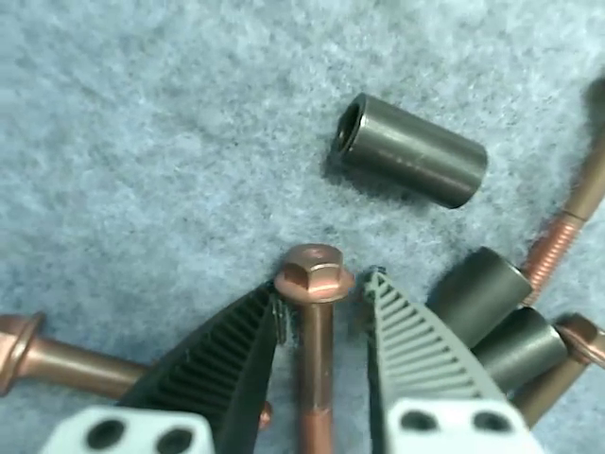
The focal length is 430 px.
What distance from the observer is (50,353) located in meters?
0.10

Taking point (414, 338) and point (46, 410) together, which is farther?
point (46, 410)

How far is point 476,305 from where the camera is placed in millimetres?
114

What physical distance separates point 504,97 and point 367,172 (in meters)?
0.05

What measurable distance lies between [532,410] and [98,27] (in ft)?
0.53

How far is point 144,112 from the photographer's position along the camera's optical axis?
100 mm

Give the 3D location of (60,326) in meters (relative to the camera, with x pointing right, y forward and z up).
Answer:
(-0.062, 0.110, -0.026)

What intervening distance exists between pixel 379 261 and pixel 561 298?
63 mm

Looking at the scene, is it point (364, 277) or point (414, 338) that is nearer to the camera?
point (414, 338)

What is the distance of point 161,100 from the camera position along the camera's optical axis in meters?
0.10

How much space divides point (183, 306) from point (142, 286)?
12 millimetres

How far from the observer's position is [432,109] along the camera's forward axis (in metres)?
0.11

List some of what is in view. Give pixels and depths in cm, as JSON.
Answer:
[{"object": "lone sleeve", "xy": [411, 151], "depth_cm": 9.8}, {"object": "grey carpet", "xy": [142, 142], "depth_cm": 10.2}, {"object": "copper bolt", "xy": [317, 360], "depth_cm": 11.4}]

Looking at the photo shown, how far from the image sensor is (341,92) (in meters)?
0.11

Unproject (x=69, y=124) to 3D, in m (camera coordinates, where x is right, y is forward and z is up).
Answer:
(-0.054, 0.098, 0.023)

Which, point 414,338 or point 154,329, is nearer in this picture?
point 414,338

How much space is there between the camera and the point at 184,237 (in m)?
0.11

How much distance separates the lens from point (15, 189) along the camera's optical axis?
0.10 m
